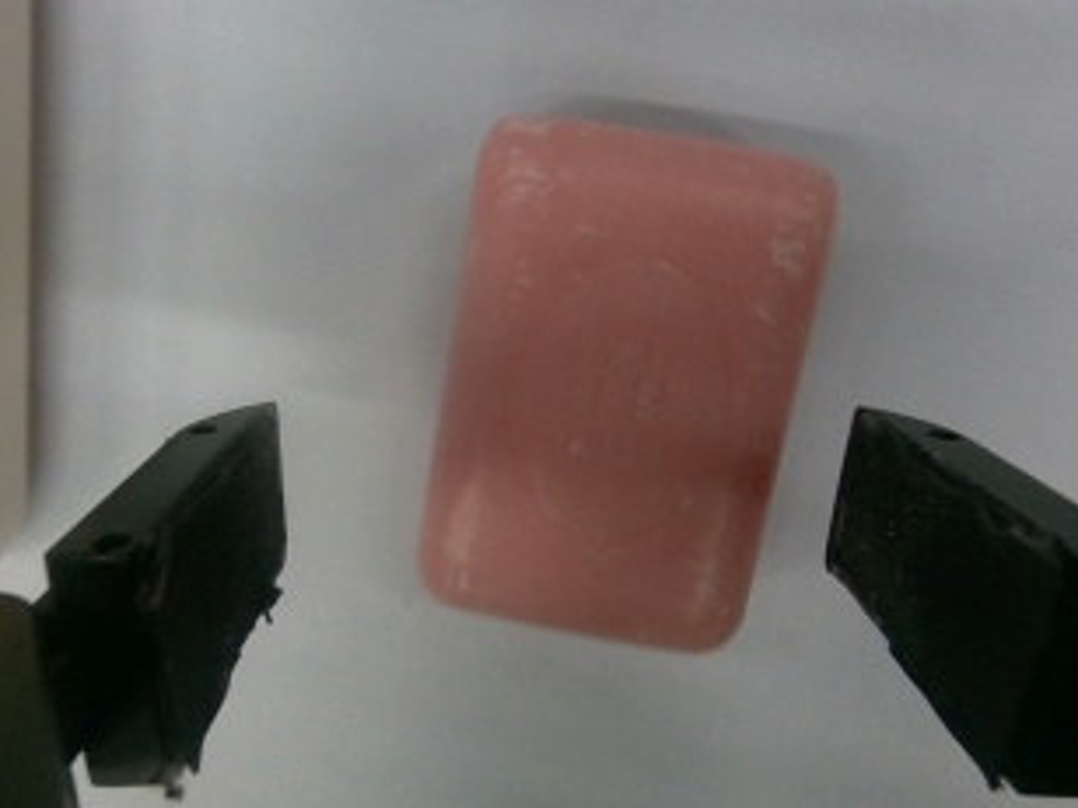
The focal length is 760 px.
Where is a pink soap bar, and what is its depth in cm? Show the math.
Position in the image: (649, 239)
Edges: (582, 633), (664, 139)
Size in the image = √((664 - 582)² + (633 - 139)²) = 501 px
True size ≈ 7.4 cm
Depth = focal length · true size / size in the image = 760 · 7.4 / 501 = 11.2 cm
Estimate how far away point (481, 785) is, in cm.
15.7
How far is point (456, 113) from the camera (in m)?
0.13
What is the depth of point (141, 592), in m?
0.07
